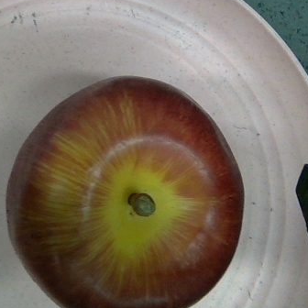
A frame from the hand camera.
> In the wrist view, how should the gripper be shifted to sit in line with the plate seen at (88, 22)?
Left 19 millimeters and up 15 millimeters.
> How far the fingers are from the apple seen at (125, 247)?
Roughly 20 millimeters.
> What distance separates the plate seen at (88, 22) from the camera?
Roughly 179 millimeters.
